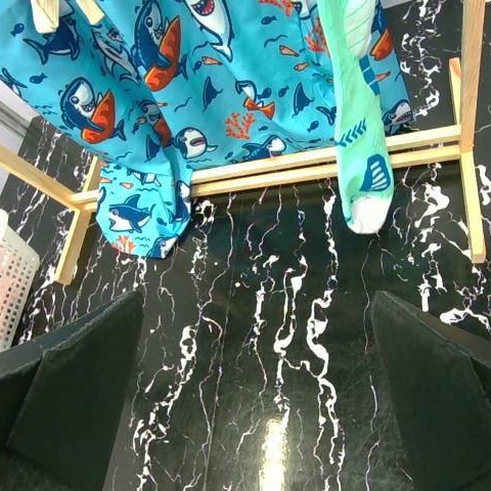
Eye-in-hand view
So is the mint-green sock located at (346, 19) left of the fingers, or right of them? Right
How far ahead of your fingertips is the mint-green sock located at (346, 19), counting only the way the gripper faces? About 0.239 metres
